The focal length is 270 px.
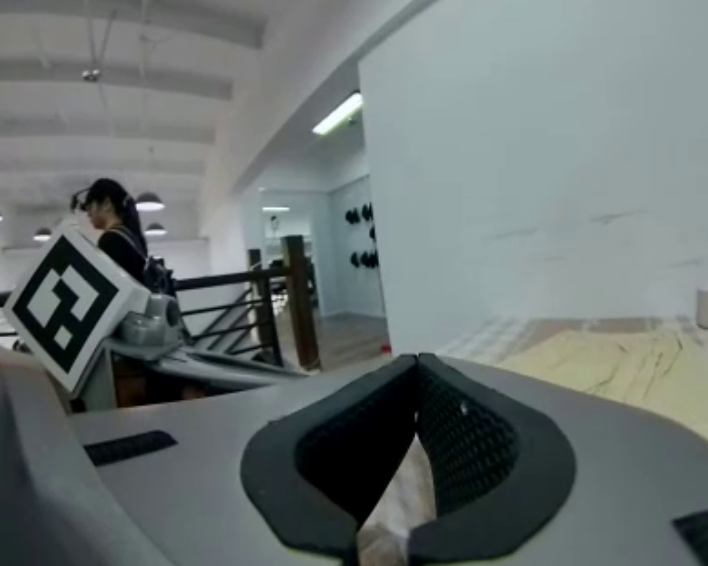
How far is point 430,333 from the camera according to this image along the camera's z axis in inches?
44.64

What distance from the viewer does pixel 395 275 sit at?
1.251 m

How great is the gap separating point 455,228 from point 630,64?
776 millimetres

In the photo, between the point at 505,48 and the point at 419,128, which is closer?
the point at 505,48

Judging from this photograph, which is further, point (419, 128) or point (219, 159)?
point (219, 159)

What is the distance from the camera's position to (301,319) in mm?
2401

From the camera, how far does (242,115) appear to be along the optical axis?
3135 mm

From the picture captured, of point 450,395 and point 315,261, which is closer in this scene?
point 450,395

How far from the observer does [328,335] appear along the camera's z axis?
3.933m

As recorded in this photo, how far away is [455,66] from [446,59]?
66mm

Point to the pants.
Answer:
(677,372)

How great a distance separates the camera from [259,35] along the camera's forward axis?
2.501 meters

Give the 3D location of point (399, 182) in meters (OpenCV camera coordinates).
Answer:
(0.192, -0.437, 1.139)

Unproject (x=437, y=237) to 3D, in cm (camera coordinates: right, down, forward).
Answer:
(32.1, -17.1, 101.6)

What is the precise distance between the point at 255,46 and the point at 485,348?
382.8 centimetres

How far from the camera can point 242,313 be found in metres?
3.304

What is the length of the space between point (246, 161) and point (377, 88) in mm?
2309

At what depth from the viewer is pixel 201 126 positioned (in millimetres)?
4401
